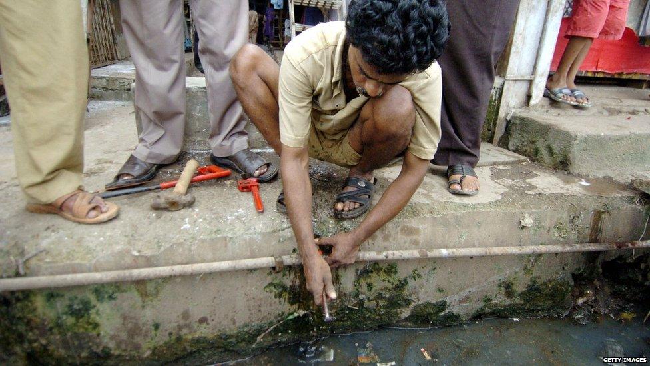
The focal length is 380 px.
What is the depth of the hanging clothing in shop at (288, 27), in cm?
629.7
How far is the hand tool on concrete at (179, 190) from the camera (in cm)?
169.8
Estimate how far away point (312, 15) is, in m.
5.164
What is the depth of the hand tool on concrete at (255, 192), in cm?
189.6
